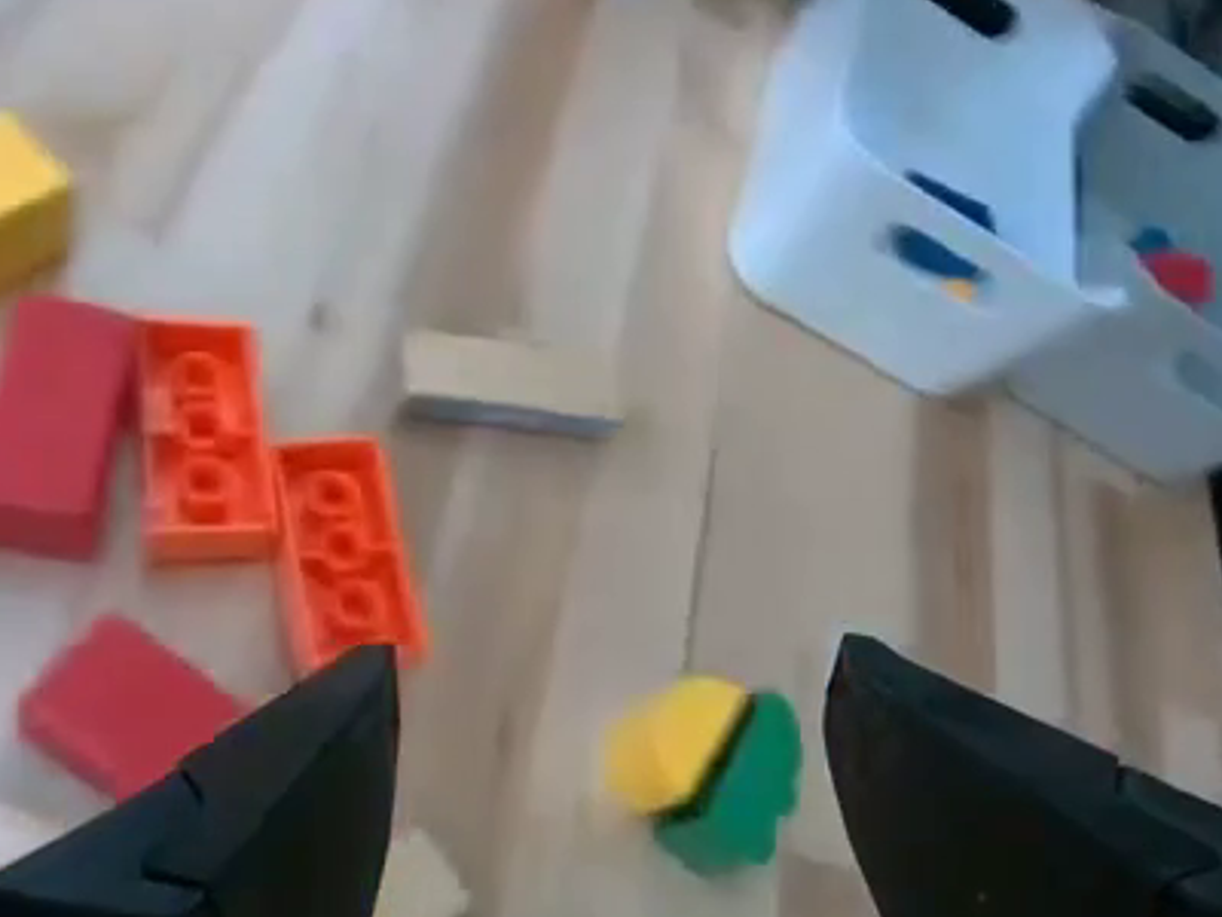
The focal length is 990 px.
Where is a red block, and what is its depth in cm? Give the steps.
Location: (35, 478)
Endpoints: (23, 547), (74, 304)
Apparent span = sqrt((74 - 23)**2 + (547 - 304)**2) = 248 px
True span ~ 6.4 cm
Distance from the camera = focal length * true span / apparent span = 990 * 6.4 / 248 = 25.5 cm
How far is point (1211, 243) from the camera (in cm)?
52.1
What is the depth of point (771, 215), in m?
0.386
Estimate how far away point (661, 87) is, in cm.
44.3
